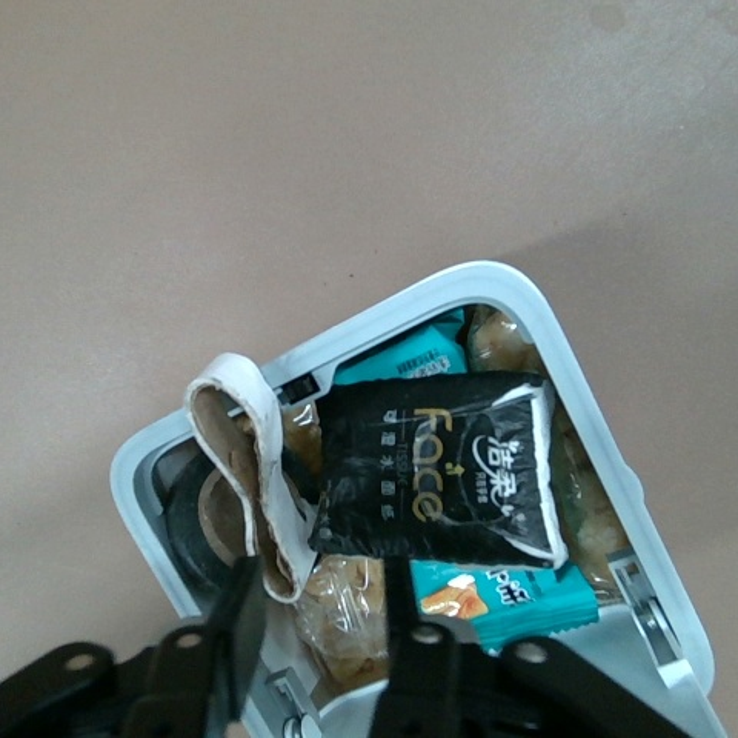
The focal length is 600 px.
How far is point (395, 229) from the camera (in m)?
0.28
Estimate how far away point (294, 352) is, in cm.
16.6
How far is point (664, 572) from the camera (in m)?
0.16
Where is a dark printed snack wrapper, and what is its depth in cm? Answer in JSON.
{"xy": [437, 472], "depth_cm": 16.3}
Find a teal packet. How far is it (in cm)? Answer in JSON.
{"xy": [508, 606], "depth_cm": 18.7}
